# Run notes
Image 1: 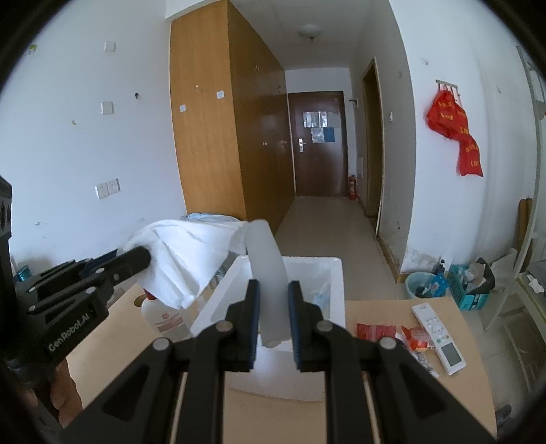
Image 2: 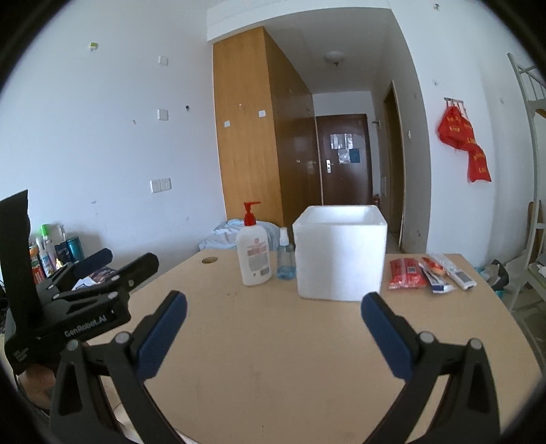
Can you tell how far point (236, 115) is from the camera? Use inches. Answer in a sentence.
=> Point (236, 115) sits 66.7 inches from the camera.
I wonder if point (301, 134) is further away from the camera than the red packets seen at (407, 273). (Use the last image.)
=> yes
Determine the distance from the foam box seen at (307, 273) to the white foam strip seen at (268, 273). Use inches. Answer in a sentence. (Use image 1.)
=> The foam box seen at (307, 273) and the white foam strip seen at (268, 273) sit about 8.3 inches from each other.
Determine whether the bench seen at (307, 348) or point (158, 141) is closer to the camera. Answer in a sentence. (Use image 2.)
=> Between point (158, 141) and the bench seen at (307, 348), the nearer to the camera turns out to be the bench seen at (307, 348).
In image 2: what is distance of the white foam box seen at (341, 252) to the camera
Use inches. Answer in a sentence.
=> The white foam box seen at (341, 252) appears at a camera distance of 14.2 inches.
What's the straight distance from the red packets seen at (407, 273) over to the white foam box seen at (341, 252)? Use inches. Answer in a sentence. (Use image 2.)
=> The red packets seen at (407, 273) and the white foam box seen at (341, 252) are 7.0 inches apart.
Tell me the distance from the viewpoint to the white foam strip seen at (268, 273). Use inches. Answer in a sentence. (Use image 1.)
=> The camera's distance to the white foam strip seen at (268, 273) comes out to 5.1 inches.
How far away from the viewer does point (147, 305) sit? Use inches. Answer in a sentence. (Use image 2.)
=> Measured from the camera, point (147, 305) is 16.8 inches away.
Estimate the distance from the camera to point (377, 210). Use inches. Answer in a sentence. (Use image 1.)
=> The z-distance from the camera to point (377, 210) is 103.0 inches.
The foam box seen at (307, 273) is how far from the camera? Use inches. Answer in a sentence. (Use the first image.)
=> The range from the camera to the foam box seen at (307, 273) is 12.9 inches.
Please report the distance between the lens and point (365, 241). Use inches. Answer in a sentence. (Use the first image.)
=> The camera's distance to point (365, 241) comes out to 85.8 inches.
